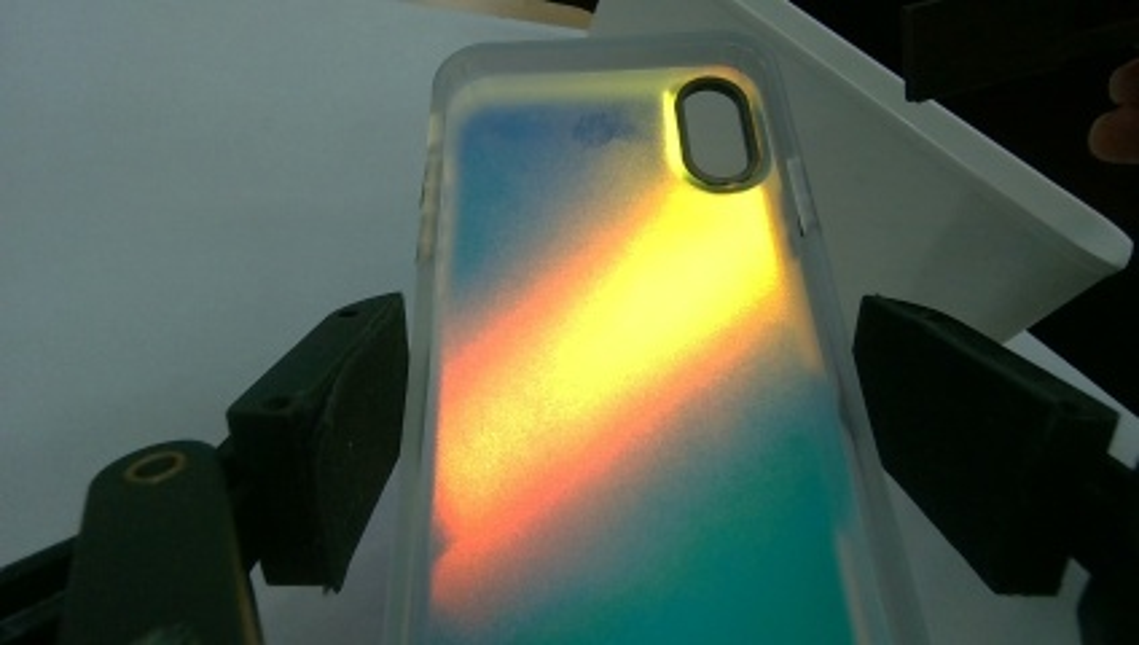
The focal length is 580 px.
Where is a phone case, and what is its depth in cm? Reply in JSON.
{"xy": [643, 503], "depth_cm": 7.4}
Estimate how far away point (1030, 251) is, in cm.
21.1
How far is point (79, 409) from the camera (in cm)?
12.6
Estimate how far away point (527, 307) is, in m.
0.088
